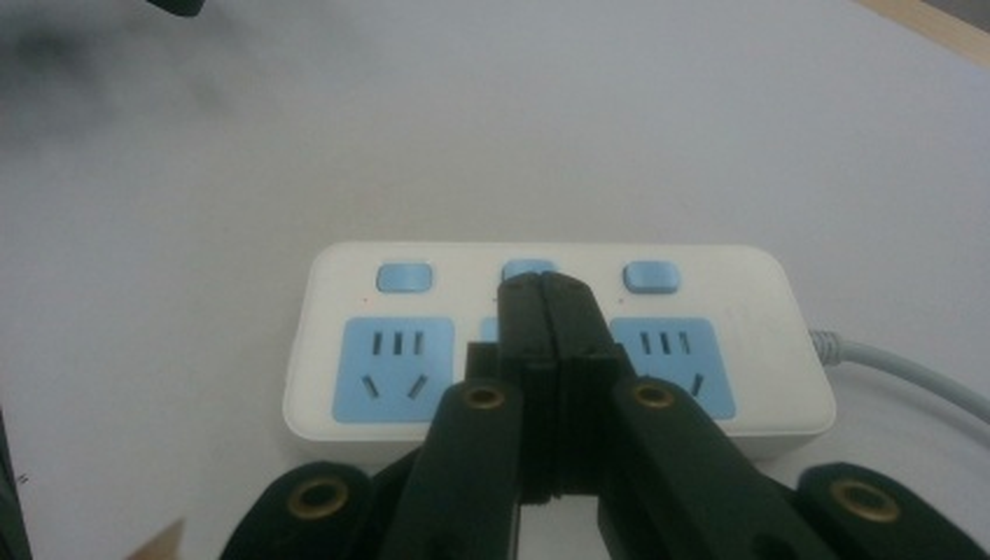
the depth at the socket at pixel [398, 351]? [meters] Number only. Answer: 0.156
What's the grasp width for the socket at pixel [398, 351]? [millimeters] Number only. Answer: 34
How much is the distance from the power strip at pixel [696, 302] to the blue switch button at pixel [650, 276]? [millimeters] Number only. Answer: 18
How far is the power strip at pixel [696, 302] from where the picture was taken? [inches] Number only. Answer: 6.7
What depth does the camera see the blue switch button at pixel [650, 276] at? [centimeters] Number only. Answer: 17.3
